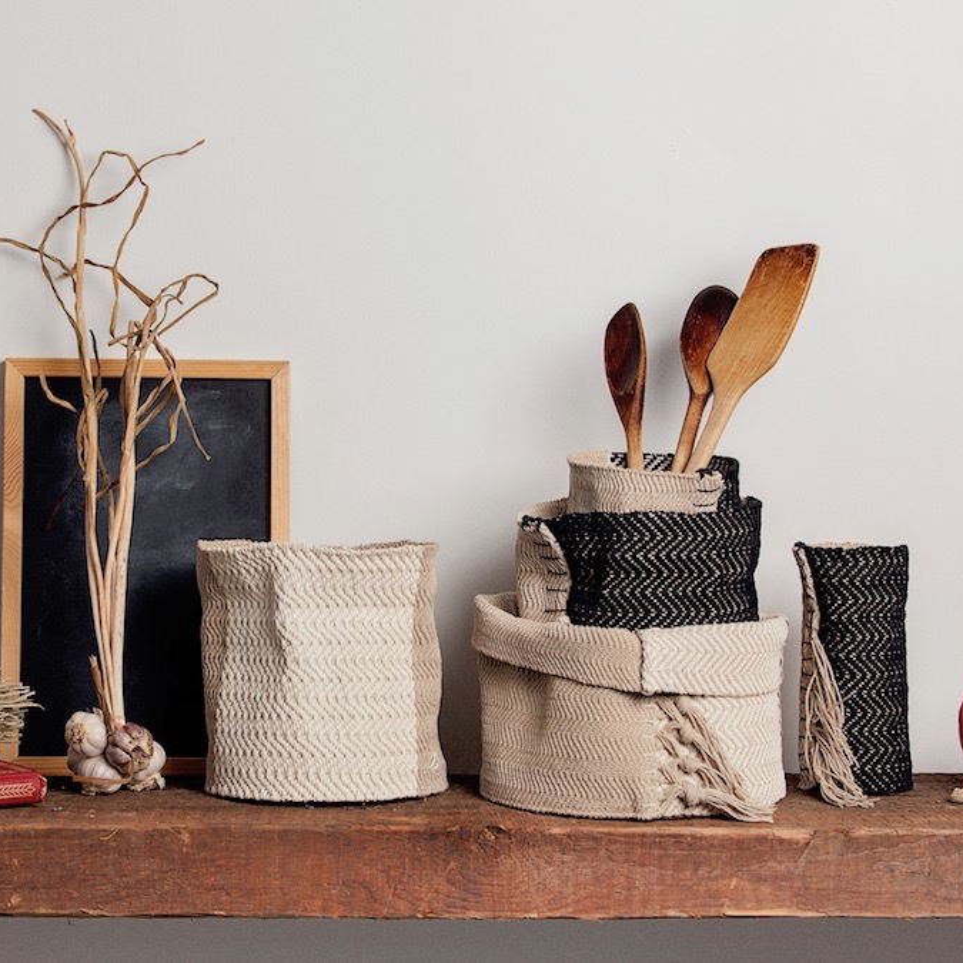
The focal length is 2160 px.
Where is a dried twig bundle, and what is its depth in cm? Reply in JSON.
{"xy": [133, 398], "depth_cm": 151.0}
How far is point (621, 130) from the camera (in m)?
1.604
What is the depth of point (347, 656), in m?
1.438
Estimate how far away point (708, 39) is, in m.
1.605
